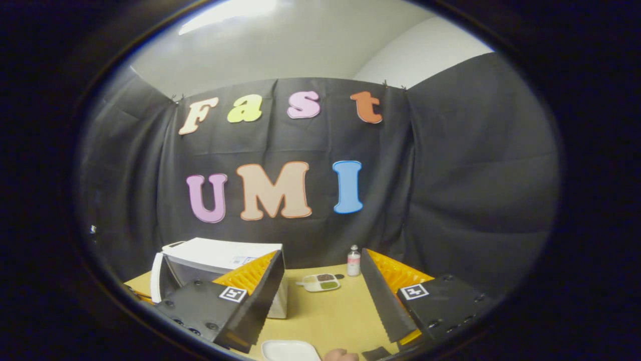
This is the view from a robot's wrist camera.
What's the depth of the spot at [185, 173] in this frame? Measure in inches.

It's about 26.6 in away.

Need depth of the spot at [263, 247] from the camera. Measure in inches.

About 20.4 in from the camera.

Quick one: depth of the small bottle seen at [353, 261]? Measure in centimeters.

The depth is 64.2 cm.

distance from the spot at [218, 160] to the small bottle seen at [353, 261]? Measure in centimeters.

Best guess: 89.5 cm.

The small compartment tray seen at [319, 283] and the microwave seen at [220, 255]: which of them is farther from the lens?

Probably the small compartment tray.

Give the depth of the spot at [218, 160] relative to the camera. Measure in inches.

Approximately 28.7 in.

